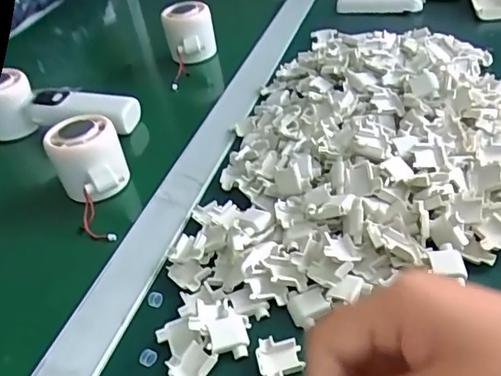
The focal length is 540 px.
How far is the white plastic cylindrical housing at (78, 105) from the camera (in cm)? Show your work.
Endpoints: (28, 106), (140, 118)
Real span: about 11.2 cm
Span in pixels = sqrt((140 - 28)^2 + (118 - 106)^2) = 113 px
Depth = focal length * real span / span in pixels = 540 * 11.2 / 113 = 53.5 cm
